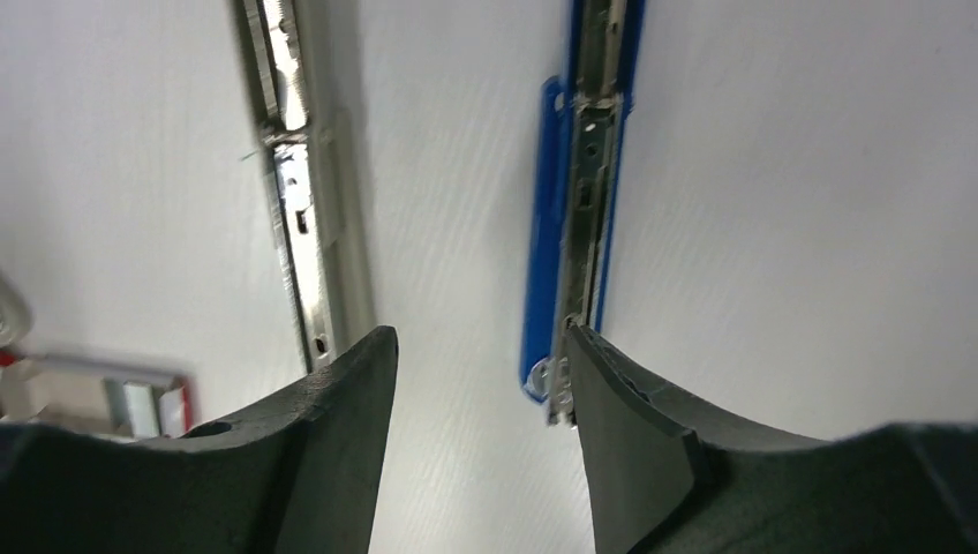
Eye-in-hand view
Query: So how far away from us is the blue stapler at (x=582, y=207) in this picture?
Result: About 7.1 inches.
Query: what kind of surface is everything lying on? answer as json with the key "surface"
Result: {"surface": "plain white flat surface"}
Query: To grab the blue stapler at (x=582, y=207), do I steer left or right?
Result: Right.
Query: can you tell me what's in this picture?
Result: two long stapler-like objects with metal rails, one blue and one greyish, lie on a white surface in front of dark gripper fingers, with a small open box at the lower left.
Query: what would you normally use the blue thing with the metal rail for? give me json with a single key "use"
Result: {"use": "stapling sheets of paper together"}
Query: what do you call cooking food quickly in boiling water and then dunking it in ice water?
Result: blanching
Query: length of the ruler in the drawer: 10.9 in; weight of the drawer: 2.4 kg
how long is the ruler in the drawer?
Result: the ruler in the drawer is 10.9 in long.
